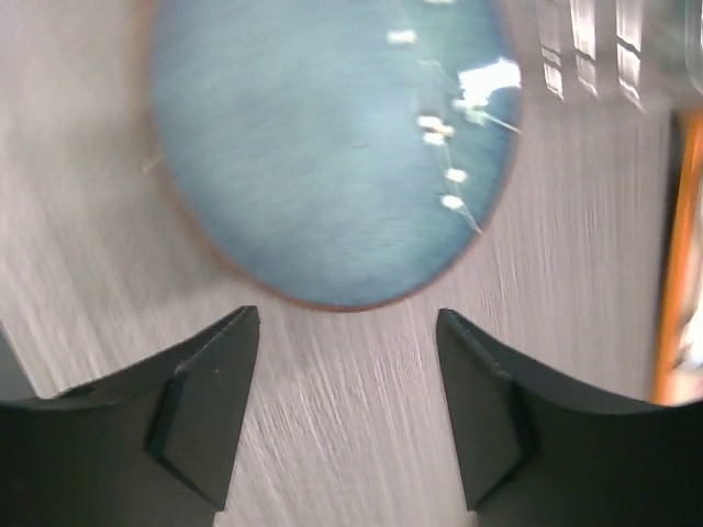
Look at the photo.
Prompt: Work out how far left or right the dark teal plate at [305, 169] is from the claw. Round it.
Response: left by 1 in

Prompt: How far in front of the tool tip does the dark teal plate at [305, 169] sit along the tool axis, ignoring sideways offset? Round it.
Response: 4 in

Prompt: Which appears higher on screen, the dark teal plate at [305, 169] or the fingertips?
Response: the dark teal plate at [305, 169]

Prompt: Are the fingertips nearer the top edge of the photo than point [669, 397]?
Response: yes

